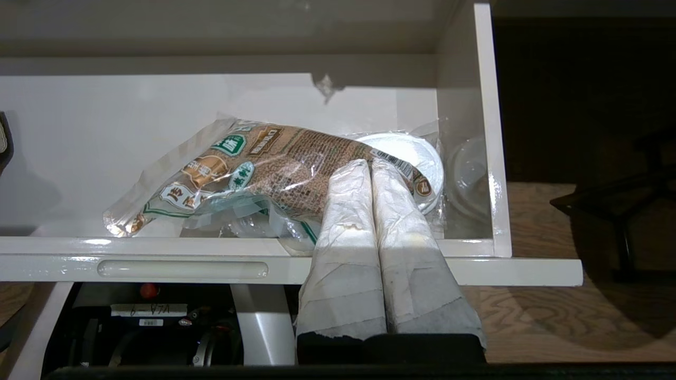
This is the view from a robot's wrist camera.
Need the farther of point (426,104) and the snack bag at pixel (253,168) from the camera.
point (426,104)
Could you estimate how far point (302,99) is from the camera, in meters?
~0.484 m
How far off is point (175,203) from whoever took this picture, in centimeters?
~32.1 cm
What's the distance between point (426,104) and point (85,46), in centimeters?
~48.2 cm
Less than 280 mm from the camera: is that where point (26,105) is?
no
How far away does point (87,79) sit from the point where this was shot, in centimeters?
~48.1 cm
